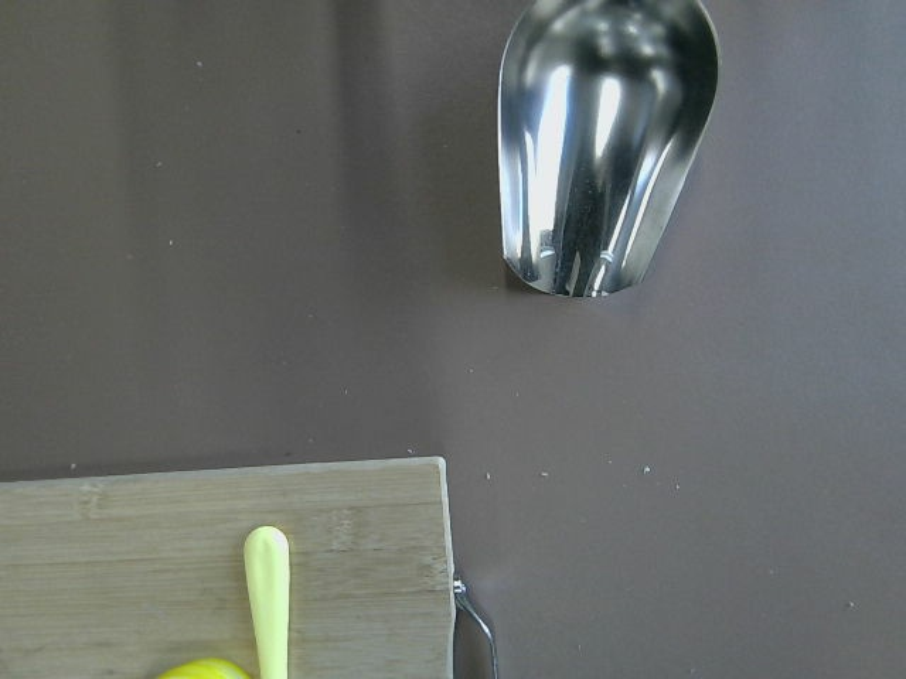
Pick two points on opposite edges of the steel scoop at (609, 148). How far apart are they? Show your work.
Physical size ≈ 9.0 cm
Endpoints: (499, 148), (697, 148)
Size in pixels = 697 - 499 = 198 px
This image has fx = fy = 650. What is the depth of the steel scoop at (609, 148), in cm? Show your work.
Distance = focal length · physical size / size in pixels = 650 · 9.0 / 198 = 29.5 cm
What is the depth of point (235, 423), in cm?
35.1
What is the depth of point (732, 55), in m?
0.33
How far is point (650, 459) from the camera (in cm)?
33.4
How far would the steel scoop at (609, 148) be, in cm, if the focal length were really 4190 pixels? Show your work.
Distance = focal length · physical size / size in pixels = 4190 · 9.0 / 198 = 190.5 cm
